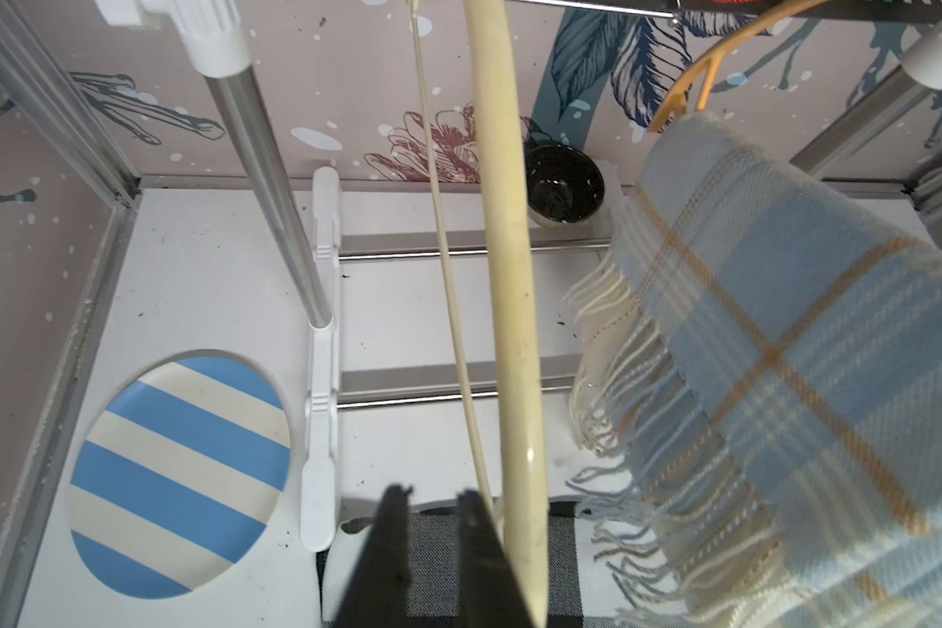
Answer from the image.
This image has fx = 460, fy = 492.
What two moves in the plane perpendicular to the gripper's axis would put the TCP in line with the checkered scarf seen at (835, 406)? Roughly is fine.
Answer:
Right by 0.19 meters, then down by 0.07 meters.
